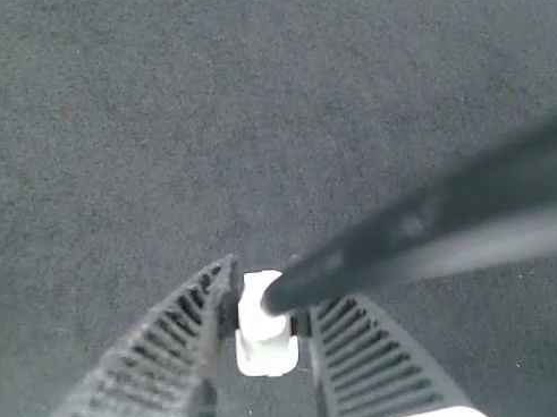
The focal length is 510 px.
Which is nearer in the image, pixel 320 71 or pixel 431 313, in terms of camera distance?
pixel 431 313

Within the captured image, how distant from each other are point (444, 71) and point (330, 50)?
0.057 metres

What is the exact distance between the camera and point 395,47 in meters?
0.250

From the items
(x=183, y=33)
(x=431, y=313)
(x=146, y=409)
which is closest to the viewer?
(x=146, y=409)

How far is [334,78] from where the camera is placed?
244mm

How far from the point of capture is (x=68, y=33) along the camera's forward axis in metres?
0.240

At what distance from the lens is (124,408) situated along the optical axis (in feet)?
0.277

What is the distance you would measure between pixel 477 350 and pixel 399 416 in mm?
156

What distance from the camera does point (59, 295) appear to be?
215 mm

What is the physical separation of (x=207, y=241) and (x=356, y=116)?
0.091 m

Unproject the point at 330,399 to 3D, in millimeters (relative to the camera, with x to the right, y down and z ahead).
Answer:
(9, 32, 86)

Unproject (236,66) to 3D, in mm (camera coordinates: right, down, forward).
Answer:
(-20, -67, 242)

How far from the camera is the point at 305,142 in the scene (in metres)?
0.237

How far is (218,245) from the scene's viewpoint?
0.733ft

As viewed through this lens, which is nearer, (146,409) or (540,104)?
(146,409)

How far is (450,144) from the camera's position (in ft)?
0.791

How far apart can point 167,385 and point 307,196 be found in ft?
0.490

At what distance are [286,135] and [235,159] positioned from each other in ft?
0.085

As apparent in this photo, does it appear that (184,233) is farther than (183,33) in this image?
No

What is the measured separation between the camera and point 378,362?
92 millimetres

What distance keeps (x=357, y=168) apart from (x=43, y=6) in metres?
0.163

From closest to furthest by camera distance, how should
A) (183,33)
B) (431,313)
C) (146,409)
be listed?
(146,409) < (431,313) < (183,33)

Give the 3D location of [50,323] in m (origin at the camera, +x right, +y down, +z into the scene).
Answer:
(-0.091, 0.046, 0.212)
